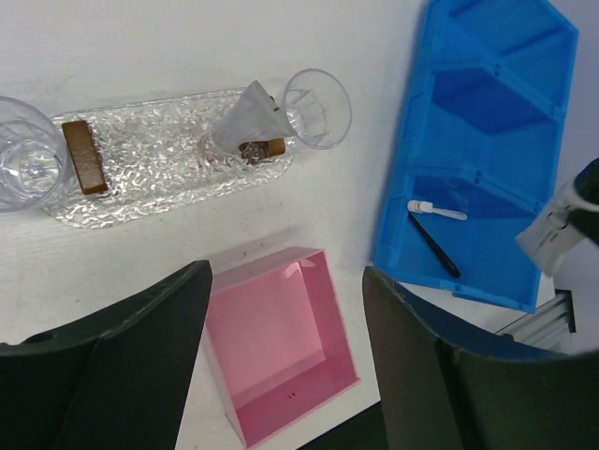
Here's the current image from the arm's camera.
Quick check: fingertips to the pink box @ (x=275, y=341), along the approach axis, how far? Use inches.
Around 4.0 inches.
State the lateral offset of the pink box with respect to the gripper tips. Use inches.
Left: 0.9 inches.
